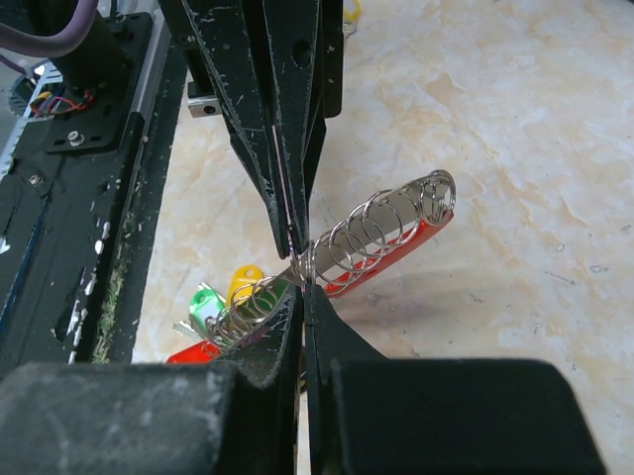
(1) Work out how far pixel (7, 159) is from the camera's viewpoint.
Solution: Approximately 14.1 inches.
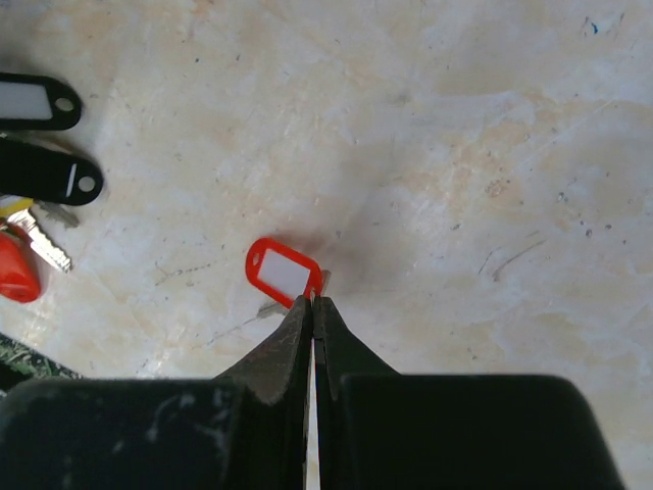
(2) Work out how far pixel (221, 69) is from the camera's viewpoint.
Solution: Approximately 6.1 inches.
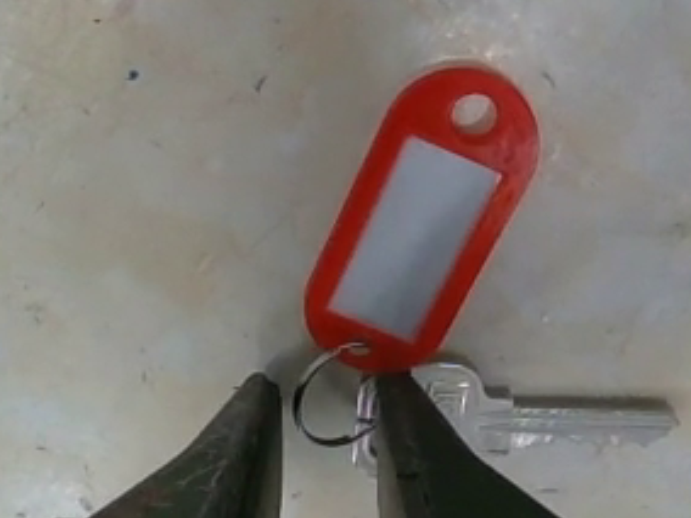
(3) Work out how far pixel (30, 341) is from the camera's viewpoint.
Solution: Approximately 5.6 inches.
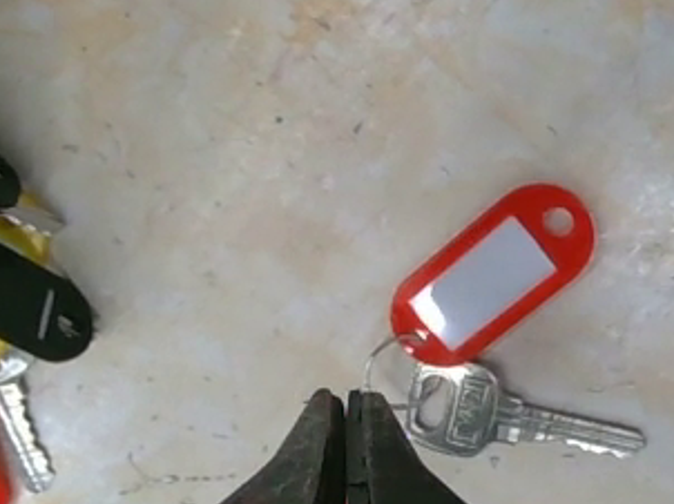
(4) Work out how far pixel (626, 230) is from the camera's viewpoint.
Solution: Approximately 6.9 inches.
